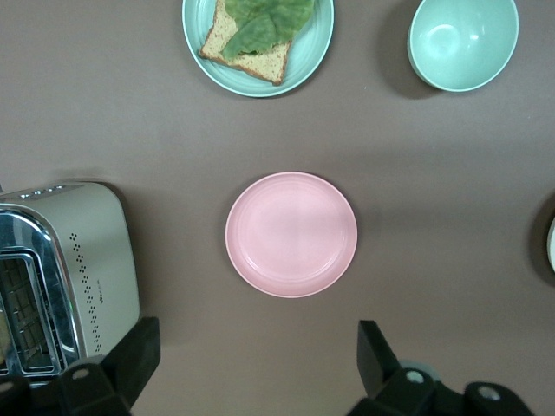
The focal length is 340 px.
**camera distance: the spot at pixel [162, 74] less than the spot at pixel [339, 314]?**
Yes.

